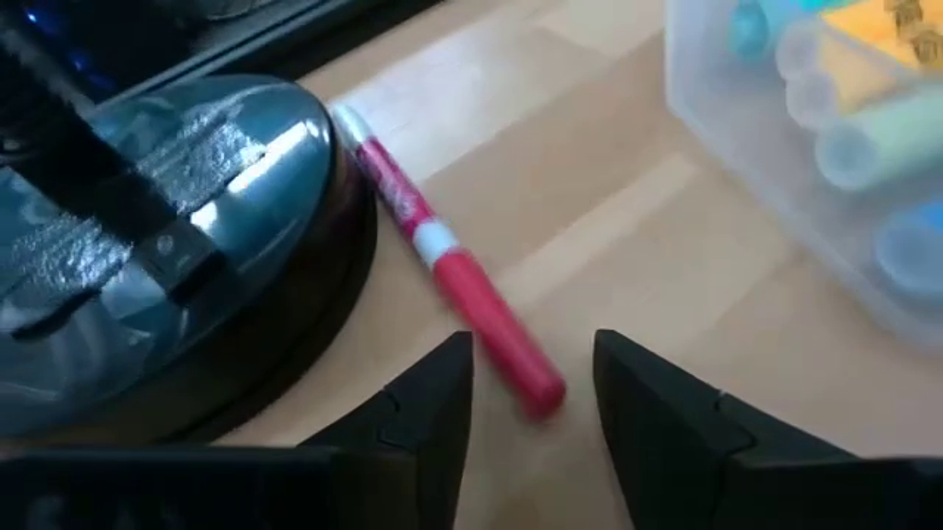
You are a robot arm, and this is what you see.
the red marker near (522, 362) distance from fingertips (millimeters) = 4
